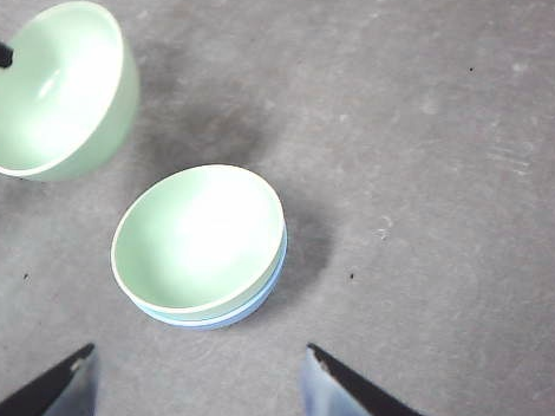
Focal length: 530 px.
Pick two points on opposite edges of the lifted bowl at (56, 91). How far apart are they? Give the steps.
Actual size ~ 14.2 cm
Edges: (9, 175), (115, 20)
Apparent size = sqrt((115 - 9)**2 + (175 - 20)**2) = 188 px
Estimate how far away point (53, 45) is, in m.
0.448
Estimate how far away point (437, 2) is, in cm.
54.3
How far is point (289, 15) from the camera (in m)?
0.590
